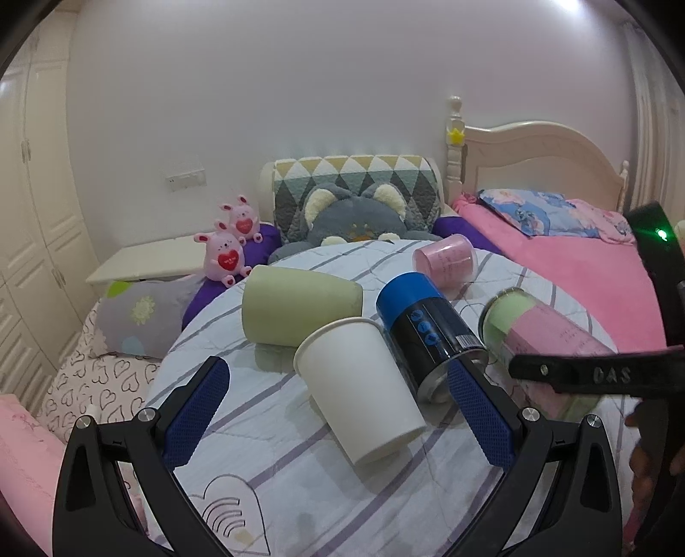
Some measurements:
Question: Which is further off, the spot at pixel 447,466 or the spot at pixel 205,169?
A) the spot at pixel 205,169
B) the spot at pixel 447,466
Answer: A

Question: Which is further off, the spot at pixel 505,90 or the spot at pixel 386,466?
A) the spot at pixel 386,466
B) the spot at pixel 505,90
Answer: B

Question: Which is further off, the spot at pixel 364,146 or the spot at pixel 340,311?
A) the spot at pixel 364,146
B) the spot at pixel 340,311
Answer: A

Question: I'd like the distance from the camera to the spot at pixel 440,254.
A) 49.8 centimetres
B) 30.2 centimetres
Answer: B

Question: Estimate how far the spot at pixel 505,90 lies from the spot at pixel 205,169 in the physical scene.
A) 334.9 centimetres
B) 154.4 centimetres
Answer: B

